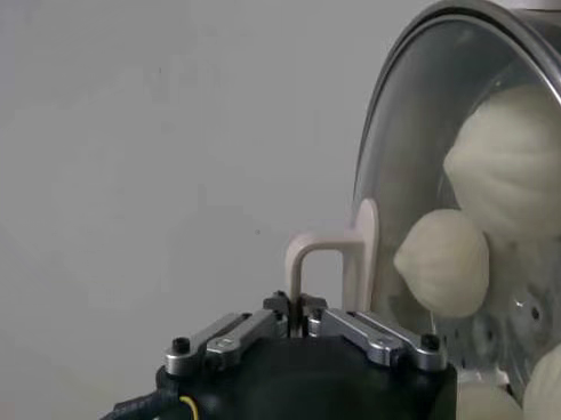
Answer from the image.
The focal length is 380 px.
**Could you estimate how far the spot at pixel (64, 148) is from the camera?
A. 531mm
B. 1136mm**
A. 531mm

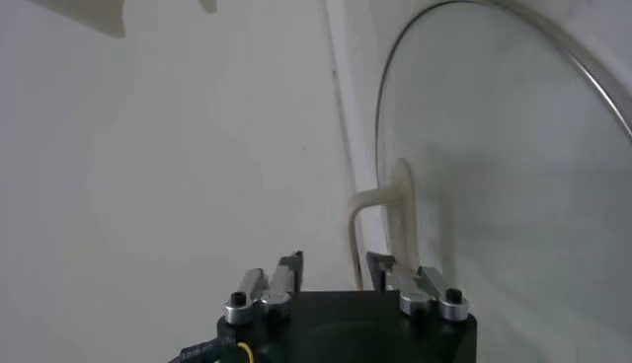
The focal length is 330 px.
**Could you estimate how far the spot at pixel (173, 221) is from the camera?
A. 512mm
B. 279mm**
A. 512mm

